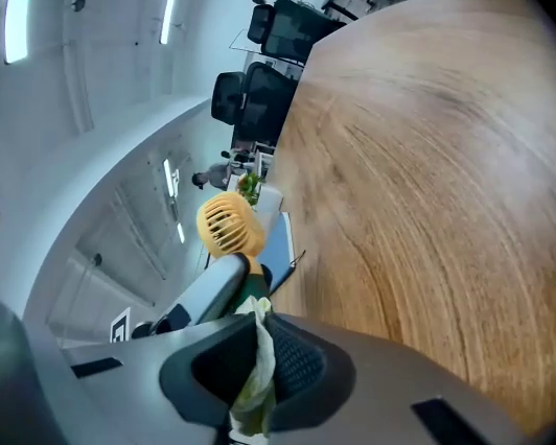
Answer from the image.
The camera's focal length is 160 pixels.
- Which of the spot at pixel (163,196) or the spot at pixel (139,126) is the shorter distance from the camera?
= spot at pixel (139,126)
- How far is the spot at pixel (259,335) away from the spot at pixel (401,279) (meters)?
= 0.111
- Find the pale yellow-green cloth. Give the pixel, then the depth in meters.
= (260,375), 0.077 m
